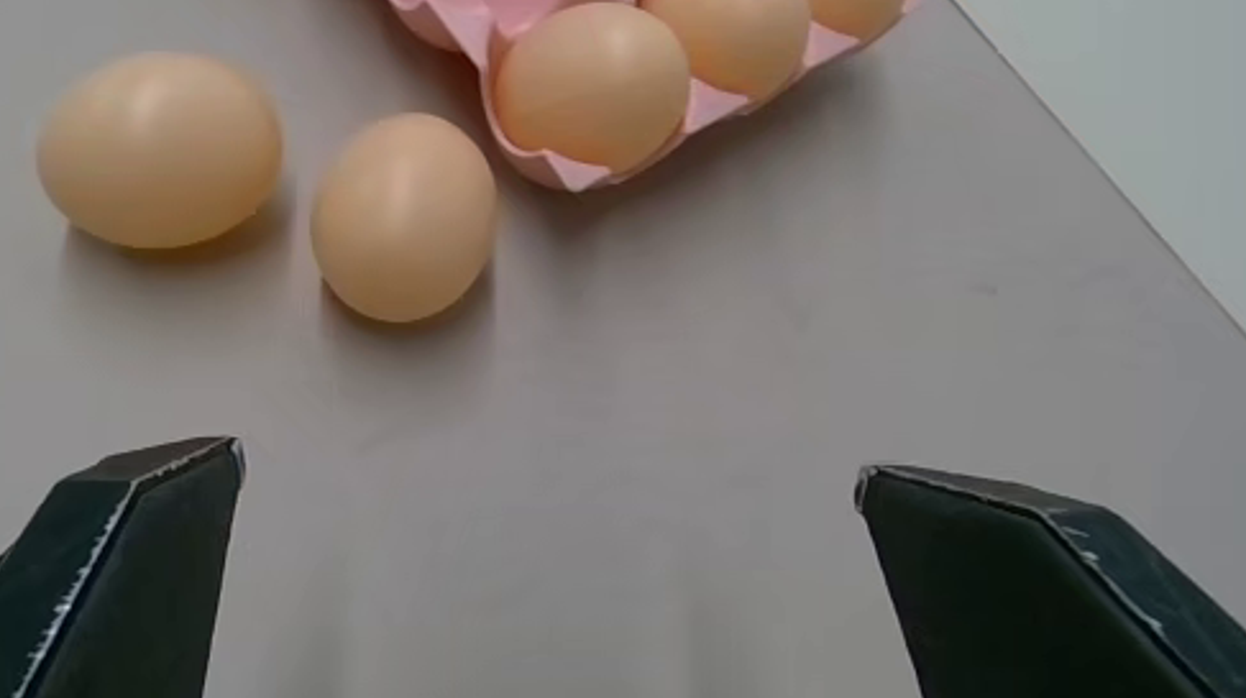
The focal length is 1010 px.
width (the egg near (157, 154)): 4.9 cm
